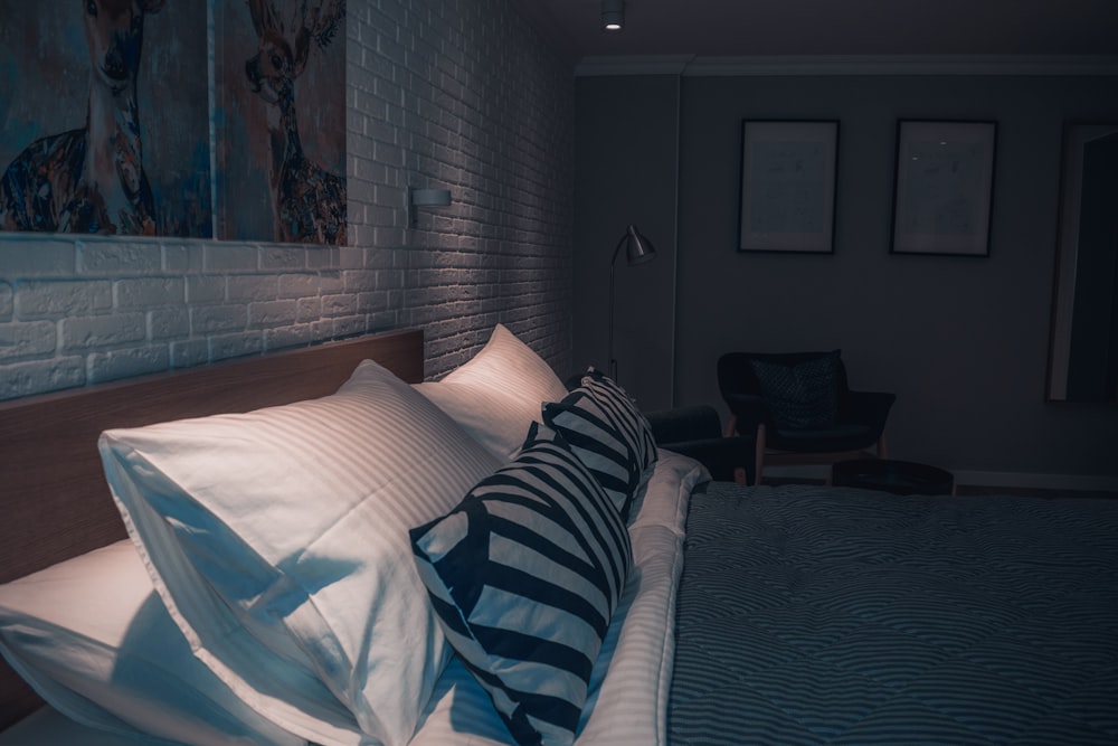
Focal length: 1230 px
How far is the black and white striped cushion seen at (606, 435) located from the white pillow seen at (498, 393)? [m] 0.40 meters.
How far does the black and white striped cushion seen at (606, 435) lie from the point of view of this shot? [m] 3.55 meters.
